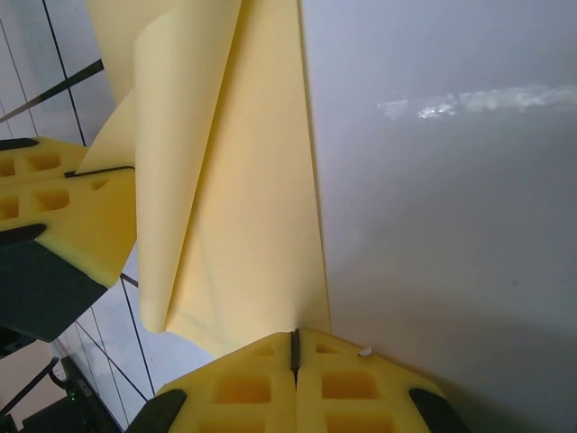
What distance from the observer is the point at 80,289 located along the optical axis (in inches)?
4.60

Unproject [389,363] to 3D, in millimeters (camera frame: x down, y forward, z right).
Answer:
(29, 73, 21)

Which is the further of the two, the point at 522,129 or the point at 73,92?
the point at 73,92

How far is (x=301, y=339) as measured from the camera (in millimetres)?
84

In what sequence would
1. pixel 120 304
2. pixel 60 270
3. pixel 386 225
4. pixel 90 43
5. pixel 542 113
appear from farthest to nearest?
pixel 120 304 > pixel 90 43 > pixel 60 270 > pixel 386 225 > pixel 542 113

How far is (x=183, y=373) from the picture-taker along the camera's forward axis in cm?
17.1

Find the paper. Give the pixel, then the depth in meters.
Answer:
(253,180), 0.088 meters

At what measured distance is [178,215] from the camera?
0.323 ft

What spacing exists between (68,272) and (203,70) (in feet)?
0.258

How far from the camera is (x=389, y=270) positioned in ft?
0.224

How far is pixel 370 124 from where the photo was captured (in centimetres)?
6.2

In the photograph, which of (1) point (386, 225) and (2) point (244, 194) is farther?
(2) point (244, 194)

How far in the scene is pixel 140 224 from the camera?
0.104 m

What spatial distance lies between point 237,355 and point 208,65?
6.1 cm

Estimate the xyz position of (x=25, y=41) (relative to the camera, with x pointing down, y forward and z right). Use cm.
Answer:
(-9.9, 19.7, -14.6)

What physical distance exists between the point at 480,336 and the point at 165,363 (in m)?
0.167

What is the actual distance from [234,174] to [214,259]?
0.109 ft

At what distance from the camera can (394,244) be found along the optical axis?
2.59 inches
